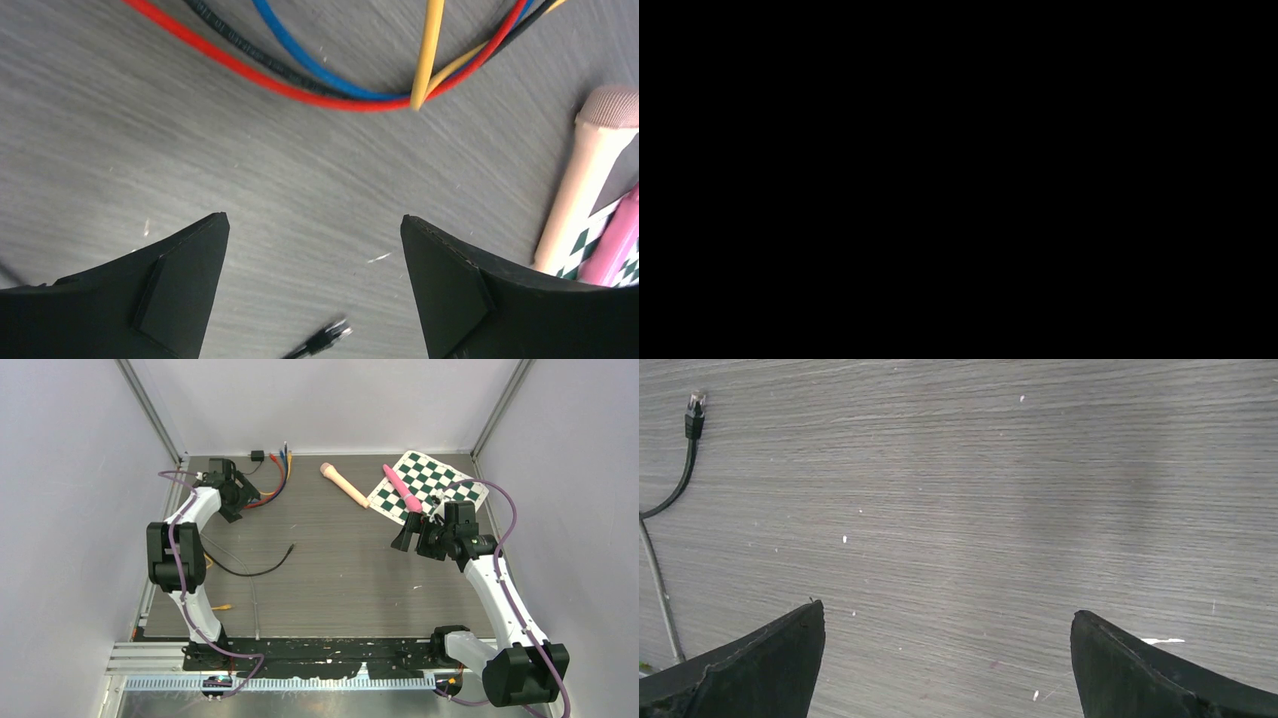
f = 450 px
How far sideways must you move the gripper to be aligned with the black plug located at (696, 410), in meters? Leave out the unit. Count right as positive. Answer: -0.225
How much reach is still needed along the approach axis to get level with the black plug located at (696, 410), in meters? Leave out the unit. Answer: 0.272
